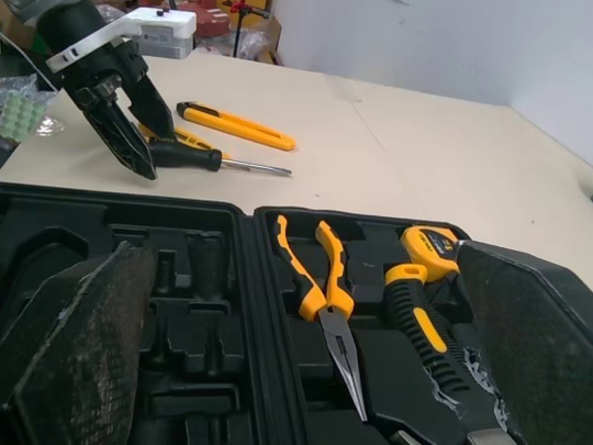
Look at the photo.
Query: Need depth of pixel x=316, y=293 from the camera. Measure in centimeters. Tell me briefly.
Result: 27.2 cm or so.
Query: For this image, determine the depth of pixel x=86, y=427. Measure in centimeters. Tell me briefly.
Result: I'd estimate 6.2 cm.
Query: Can you estimate how far pixel x=316, y=293 is from pixel x=288, y=309 (centimeters)? Tell me briefly.
Result: Close to 2.0 cm.
Query: How far off is pixel x=98, y=193 from whoever took this picture (centimeters)? Tell me briefly.
Result: About 29.6 cm from the camera.
Query: Is pixel x=288, y=309 in front of pixel x=304, y=416, as seen from the camera? True or false?
Result: false
Query: Tell me if pixel x=123, y=435 is nearer to the camera than 14 cm. True or false?
Result: true
Query: In this picture, how far from the camera is pixel x=446, y=326 (centimeters)? Tell me briefly.
Result: Roughly 28.7 cm.
Query: how far away is pixel x=304, y=416 from pixel x=98, y=193
Measure in centimeters. Tell me briefly.
Result: Around 20.4 cm, point to point.
